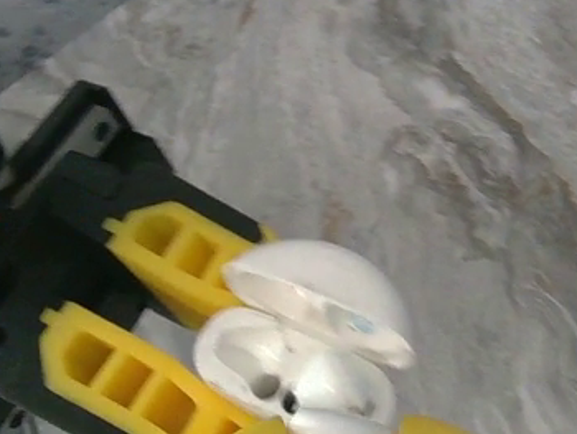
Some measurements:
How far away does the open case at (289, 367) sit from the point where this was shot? Approximately 6 inches.
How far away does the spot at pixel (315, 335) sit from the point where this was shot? Approximately 6 inches.
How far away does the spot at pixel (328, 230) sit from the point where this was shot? Approximately 15 inches.
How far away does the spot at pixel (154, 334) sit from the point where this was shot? Approximately 15 inches.
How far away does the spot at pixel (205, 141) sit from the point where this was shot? Approximately 18 inches.
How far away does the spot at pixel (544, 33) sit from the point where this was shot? Approximately 15 inches.
